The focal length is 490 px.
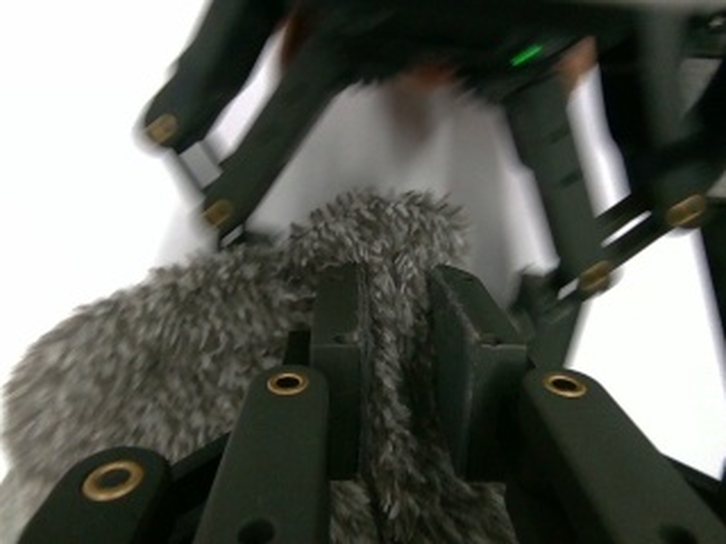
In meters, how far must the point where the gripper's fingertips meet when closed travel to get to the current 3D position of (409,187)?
0.070

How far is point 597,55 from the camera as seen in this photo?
0.328ft

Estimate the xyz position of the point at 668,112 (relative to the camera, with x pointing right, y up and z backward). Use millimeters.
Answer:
(61, 32, -99)

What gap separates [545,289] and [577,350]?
0.048 meters

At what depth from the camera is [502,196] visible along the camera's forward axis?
17.2 centimetres

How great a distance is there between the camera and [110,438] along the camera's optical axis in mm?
83

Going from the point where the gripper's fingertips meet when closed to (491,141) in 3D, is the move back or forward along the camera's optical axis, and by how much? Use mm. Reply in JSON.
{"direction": "forward", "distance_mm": 66}

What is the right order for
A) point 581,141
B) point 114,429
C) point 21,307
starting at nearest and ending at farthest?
point 114,429 < point 581,141 < point 21,307

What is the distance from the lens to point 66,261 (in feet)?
0.522

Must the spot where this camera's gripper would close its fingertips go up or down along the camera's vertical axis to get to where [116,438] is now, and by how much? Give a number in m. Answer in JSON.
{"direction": "down", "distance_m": 0.021}

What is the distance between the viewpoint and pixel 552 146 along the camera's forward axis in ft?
0.340

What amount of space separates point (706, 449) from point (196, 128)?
16.4 cm

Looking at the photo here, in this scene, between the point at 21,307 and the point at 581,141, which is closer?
the point at 581,141

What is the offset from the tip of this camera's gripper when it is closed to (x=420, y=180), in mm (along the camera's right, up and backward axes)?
(13, 40, -59)

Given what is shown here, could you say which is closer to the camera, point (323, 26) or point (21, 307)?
point (323, 26)

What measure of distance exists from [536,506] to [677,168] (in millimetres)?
80

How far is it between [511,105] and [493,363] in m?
0.059

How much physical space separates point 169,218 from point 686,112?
5.80 inches

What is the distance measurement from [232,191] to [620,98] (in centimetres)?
8.6

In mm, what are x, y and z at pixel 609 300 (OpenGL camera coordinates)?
(79, -9, -159)

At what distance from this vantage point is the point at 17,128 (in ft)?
0.582

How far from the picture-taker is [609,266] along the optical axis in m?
0.111

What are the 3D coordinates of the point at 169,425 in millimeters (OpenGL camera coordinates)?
(-33, -26, -84)

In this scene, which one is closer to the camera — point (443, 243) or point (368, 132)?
point (443, 243)

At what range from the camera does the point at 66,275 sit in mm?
157

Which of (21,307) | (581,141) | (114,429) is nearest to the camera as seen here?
(114,429)

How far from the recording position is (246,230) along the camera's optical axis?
12.3 cm
